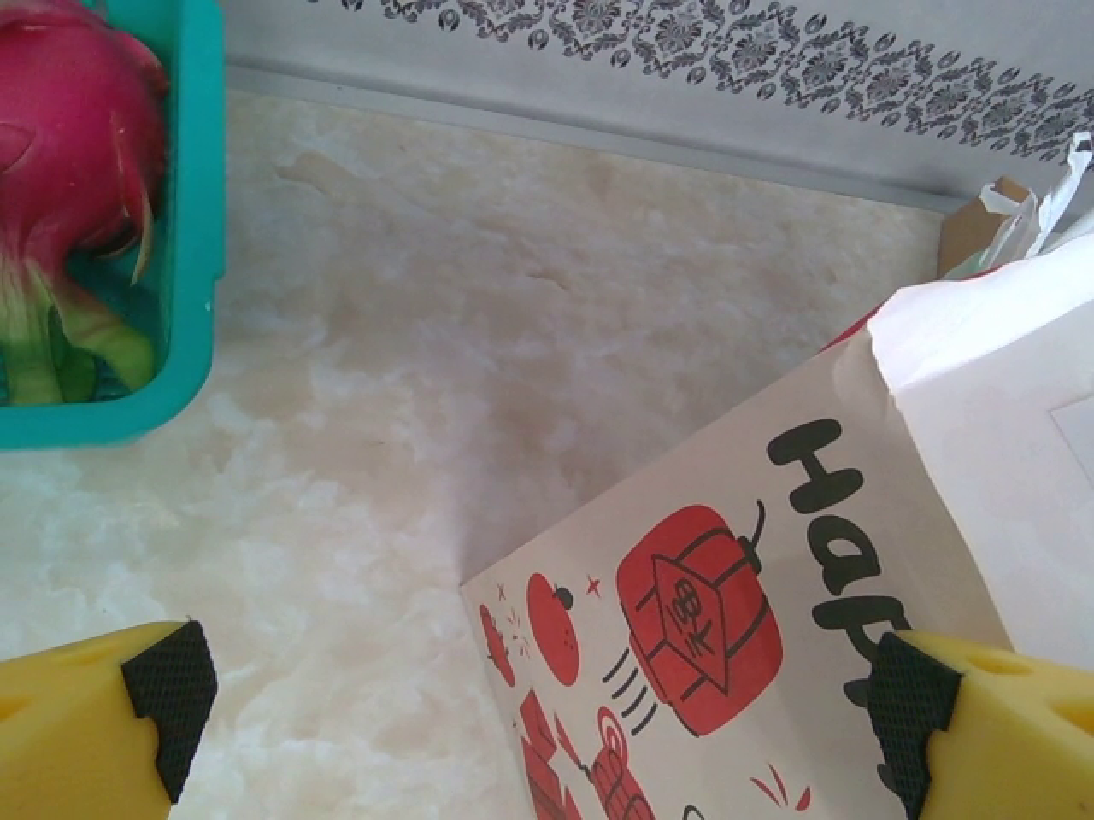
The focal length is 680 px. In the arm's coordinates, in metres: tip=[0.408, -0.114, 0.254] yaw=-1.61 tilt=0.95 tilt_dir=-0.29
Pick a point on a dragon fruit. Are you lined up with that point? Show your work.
Dragon fruit: pixel (69, 137)
Going straight down, the gripper lands at: (361, 714)
Offset right in the picture ≈ -0.150 m
Offset up in the picture ≈ 0.204 m
Picture right, in the arm's axes = (cos(yaw), sin(yaw)) = (cos(-1.61), sin(-1.61)) = (-0.039, -0.999)
Picture up, in the arm's axes = (-sin(yaw), cos(yaw)) = (0.999, -0.039)
Move = offset right * picture right + offset up * picture up = -0.150 * (-0.039, -0.999) + 0.204 * (0.999, -0.039) = (0.210, 0.142) m
Goal = tip + move = (0.408, -0.114) + (0.210, 0.142) = (0.618, 0.028) m
Length of the move = sqrt(0.210^2 + 0.142^2) = 0.254 m
Lined up (within 0.02 m)? 0.254 >= 0.02, so no
